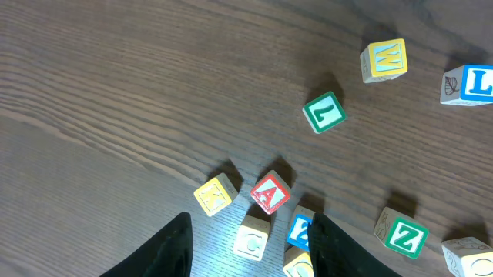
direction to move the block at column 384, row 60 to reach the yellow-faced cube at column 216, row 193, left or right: left
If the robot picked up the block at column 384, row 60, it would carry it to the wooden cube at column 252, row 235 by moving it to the left in the frame.
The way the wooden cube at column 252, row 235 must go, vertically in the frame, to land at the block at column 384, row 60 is up.
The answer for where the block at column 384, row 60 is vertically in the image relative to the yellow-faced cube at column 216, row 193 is up.
